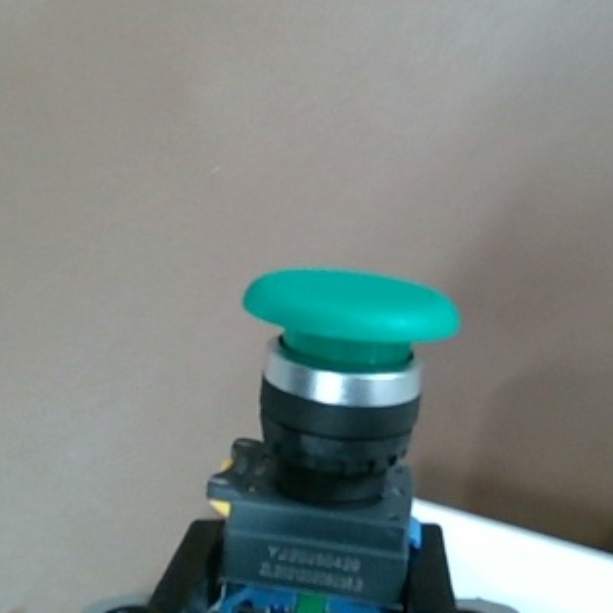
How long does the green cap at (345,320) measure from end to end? Looks like 1.5 inches.
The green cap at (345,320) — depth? That's 5.2 inches.
